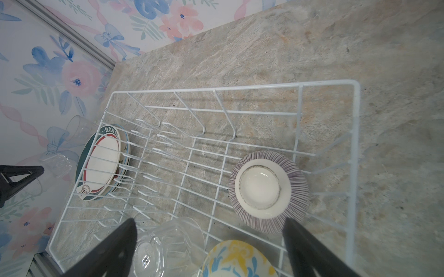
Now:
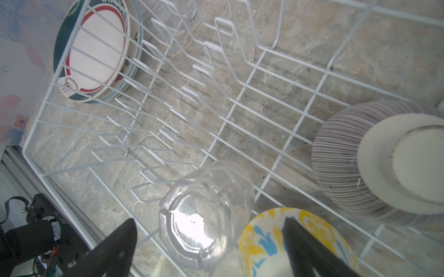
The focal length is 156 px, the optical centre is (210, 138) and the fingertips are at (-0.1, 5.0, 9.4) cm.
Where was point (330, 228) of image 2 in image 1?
[250, 249]
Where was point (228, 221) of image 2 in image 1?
[159, 254]
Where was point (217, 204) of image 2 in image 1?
[153, 243]
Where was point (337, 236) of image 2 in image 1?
[255, 253]
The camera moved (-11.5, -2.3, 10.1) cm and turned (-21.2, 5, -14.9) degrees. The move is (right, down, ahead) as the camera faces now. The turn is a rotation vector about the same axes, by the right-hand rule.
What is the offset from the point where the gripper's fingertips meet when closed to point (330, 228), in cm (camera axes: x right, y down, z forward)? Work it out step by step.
Match in image 1: (250, 249)
Lens distortion: small
With the camera's turn undone = (250, 249) rotated by (21.2, -5, 14.9) degrees = (213, 181)
Disparity in x = 213 − 330 = -117 px
Pixels from centre = 213 − 210 = 3 px
Depth = (focal length × move right − pixels from centre × move ahead) ÷ disparity = (156 × (-11.5) − 3 × 10.1) ÷ (-117) = (-1794 − 30.3) ÷ (-117) = -1824.3 ÷ (-117) = 15.6 cm
Right of the camera ≈ 12.1 cm
Down from the camera ≈ 8.5 cm
Offset = (right, down, depth) − fingertips = (12.1, 8.5, 15.6) − (-0.1, 5.0, 9.4) = (12.2, 3.5, 6.2) cm
Between the fingers? no
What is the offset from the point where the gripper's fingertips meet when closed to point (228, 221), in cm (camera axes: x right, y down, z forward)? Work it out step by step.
Match in image 1: (159, 254)
Lens distortion: small
With the camera's turn undone = (159, 254) rotated by (21.2, -5, 14.9) degrees = (135, 169)
Disparity in x = 135 − 228 = -93 px
Pixels from centre = 135 − 210 = -75 px
Depth = (focal length × move right − pixels from centre × move ahead) ÷ disparity = (156 × (-11.5) − (-75) × 10.1) ÷ (-93) = (-1794 − (-757.5)) ÷ (-93) = -1036.5 ÷ (-93) = 11.1 cm
Right of the camera ≈ 1.3 cm
Down from the camera ≈ 5.6 cm
Offset = (right, down, depth) − fingertips = (1.3, 5.6, 11.1) − (-0.1, 5.0, 9.4) = (1.4, 0.6, 1.7) cm
Between the fingers? maybe
